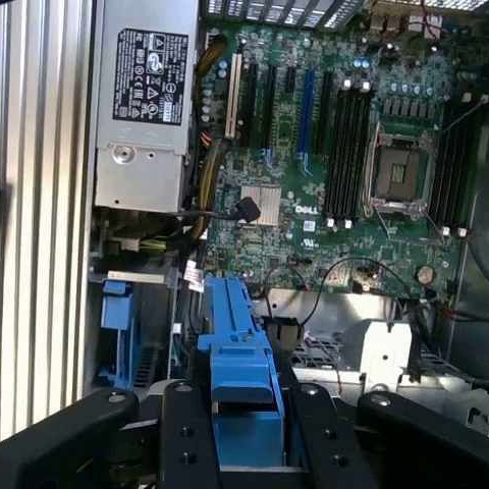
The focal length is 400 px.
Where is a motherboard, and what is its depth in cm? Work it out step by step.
Position in the image: (339, 153)
Opposite edges: (331, 265), (346, 30)
Apparent size = sqrt((346 - 331)**2 + (265 - 30)**2) = 235 px
Actual size ~ 26.1 cm
Depth = focal length * actual size / apparent size = 400 * 26.1 / 235 = 44.4 cm
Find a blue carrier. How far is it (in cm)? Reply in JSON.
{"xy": [239, 357], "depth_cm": 12.2}
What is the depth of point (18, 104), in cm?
44.8
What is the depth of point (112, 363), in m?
0.372
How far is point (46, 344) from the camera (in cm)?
48.8
